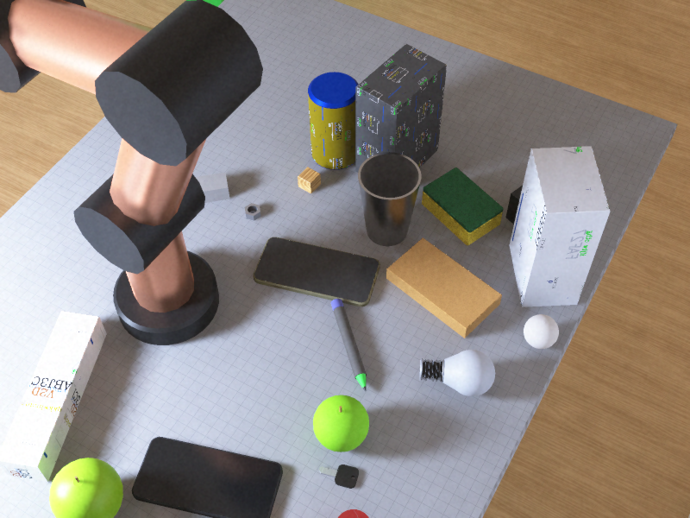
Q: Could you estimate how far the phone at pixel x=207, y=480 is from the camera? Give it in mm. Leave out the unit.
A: 951
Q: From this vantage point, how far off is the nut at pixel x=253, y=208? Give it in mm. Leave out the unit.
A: 1177
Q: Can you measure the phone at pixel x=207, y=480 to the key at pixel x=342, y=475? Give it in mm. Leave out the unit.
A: 143
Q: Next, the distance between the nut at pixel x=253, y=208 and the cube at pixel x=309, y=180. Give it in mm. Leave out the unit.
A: 82
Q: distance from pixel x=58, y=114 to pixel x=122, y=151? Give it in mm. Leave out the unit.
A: 1727
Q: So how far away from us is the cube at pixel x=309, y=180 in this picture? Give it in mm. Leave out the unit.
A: 1183
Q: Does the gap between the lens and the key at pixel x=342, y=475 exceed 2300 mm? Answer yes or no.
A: No
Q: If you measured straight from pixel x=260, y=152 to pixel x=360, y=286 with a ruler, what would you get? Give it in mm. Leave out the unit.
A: 268
